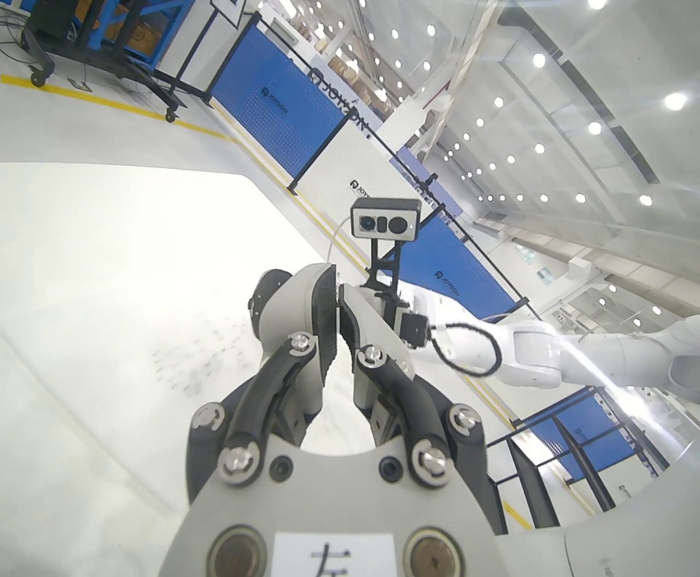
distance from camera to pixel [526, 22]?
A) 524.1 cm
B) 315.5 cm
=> B
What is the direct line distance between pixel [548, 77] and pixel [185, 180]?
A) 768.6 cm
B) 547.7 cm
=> B
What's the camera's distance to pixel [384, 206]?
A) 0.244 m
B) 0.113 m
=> A
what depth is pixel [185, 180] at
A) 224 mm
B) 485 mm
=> B
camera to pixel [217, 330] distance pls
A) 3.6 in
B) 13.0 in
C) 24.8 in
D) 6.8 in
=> B
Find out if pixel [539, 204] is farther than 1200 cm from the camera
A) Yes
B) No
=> B
